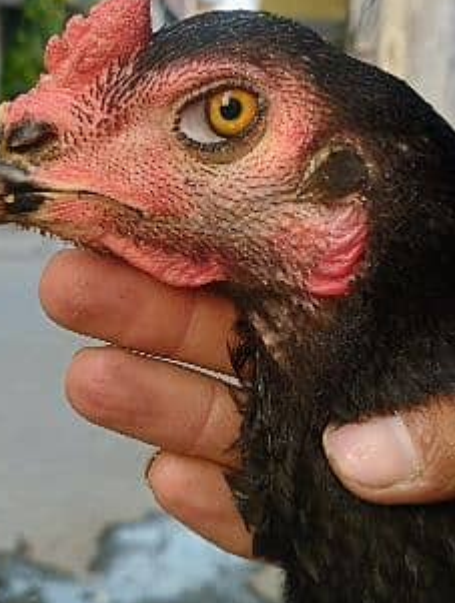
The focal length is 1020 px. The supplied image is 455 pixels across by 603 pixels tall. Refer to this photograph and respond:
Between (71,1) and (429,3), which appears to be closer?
(429,3)

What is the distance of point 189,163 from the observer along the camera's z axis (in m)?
1.05

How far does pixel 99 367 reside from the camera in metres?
1.37

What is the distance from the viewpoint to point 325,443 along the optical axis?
1.07m

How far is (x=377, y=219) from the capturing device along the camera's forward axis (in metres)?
1.01

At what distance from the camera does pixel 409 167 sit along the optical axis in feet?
3.31

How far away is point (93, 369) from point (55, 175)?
364 mm

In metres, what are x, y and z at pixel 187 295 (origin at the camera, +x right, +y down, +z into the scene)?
(-0.05, -0.01, 1.31)

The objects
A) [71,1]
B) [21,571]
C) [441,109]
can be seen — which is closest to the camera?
[21,571]

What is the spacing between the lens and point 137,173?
1062 mm

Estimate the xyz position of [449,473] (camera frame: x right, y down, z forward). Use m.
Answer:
(0.22, 0.17, 1.04)

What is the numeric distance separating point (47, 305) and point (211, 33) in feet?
1.44

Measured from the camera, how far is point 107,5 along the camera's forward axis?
113 cm

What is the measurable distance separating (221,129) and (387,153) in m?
0.17

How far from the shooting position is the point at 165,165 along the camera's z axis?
1.06m

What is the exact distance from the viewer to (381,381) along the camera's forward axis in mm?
1058

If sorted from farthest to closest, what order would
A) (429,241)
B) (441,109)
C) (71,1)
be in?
(71,1), (441,109), (429,241)

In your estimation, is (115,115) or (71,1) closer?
(115,115)

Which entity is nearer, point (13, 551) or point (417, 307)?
point (417, 307)

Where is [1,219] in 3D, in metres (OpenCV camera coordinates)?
(-0.24, -0.09, 1.09)

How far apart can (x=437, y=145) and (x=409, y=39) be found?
636cm

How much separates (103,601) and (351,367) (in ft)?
9.58

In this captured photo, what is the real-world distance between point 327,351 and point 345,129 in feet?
0.76
